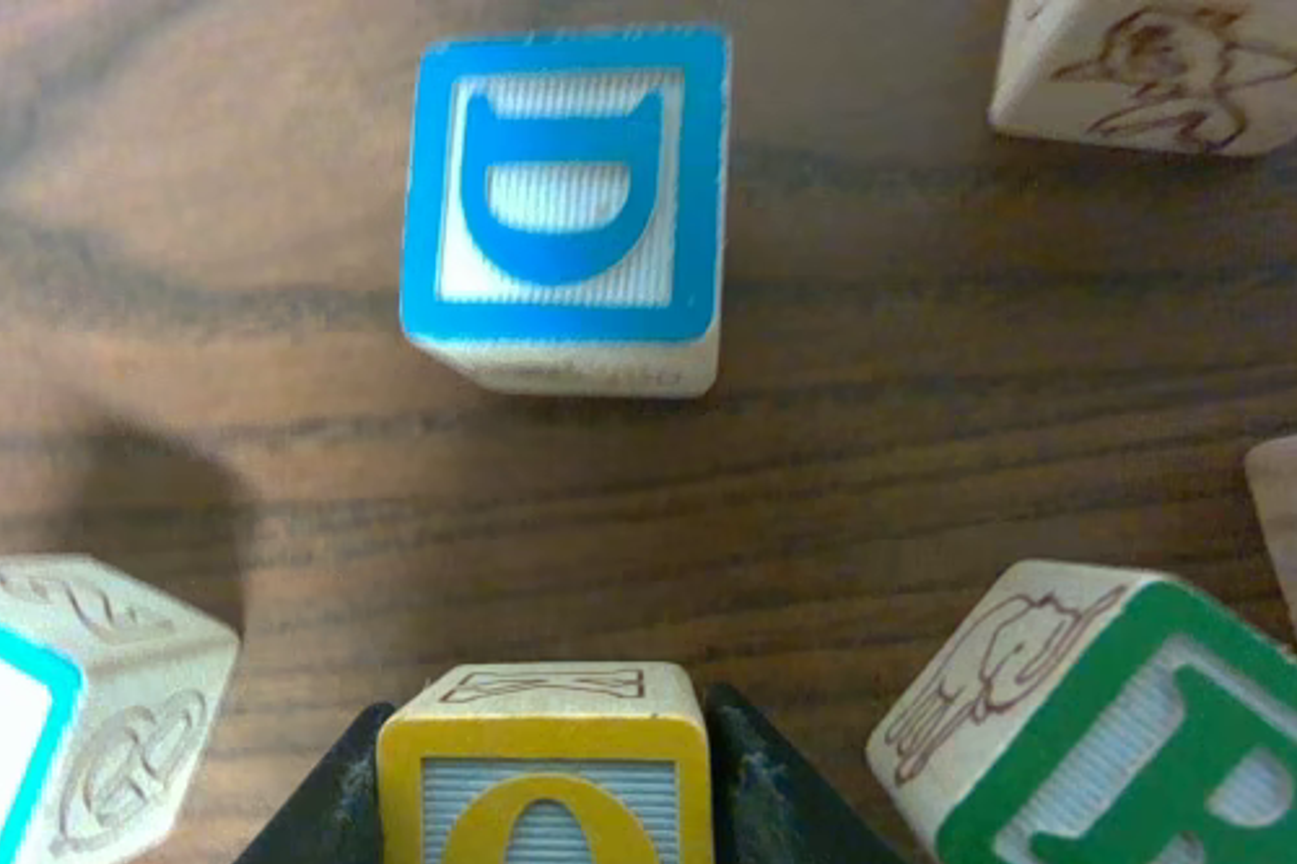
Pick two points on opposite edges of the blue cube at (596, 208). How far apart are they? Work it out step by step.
Actual size ≈ 3.0 cm
Edge pixels: (407, 202), (723, 213)
Apparent size = √((723 − 407)² + (213 − 202)²) = 316 px
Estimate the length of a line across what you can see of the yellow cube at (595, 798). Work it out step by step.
Actual size ≈ 3.0 cm
Edge pixels: (383, 803), (710, 796)
Apparent size = √((710 − 383)² + (803 − 796)²) = 327 px
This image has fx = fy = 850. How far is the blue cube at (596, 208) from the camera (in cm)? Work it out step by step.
Depth = focal length × actual size / apparent size = 850 × 3.0 / 316 = 8.1 cm
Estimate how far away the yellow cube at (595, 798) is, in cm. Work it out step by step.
Depth = focal length × actual size / apparent size = 850 × 3.0 / 327 = 7.8 cm
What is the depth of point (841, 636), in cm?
9.9
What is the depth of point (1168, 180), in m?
0.10
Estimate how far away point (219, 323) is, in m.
0.12
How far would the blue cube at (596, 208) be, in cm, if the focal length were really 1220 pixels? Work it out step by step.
Depth = focal length × actual size / apparent size = 1220 × 3.0 / 316 = 11.6 cm
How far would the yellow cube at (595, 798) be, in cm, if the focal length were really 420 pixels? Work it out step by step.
Depth = focal length × actual size / apparent size = 420 × 3.0 / 327 = 3.9 cm
